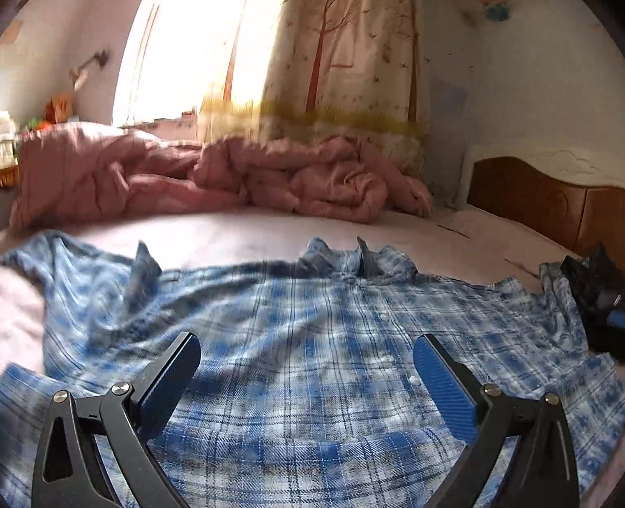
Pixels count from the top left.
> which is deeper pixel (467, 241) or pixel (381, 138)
Pixel (381, 138).
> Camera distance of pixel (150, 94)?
About 113.5 cm.
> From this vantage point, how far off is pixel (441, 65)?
About 109.3 cm.
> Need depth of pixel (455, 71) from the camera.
About 110.8 cm.
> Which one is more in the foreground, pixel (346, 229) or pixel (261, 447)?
Pixel (261, 447).
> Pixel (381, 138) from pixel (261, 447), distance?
About 129.0 cm.
